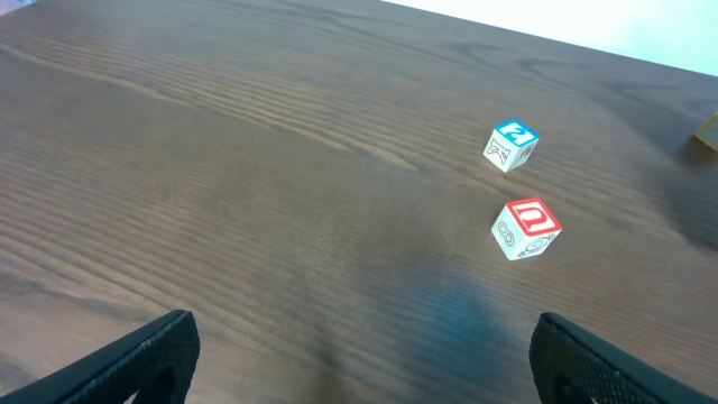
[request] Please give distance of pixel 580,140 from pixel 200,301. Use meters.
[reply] 0.373 meters
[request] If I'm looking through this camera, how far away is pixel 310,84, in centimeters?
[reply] 38.6 centimeters
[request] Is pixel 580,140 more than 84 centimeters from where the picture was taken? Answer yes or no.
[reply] no
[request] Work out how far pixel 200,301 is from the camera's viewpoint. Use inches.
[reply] 8.7 inches
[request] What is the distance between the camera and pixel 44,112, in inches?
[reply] 12.6 inches
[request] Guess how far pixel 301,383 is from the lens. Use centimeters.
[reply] 19.7 centimeters
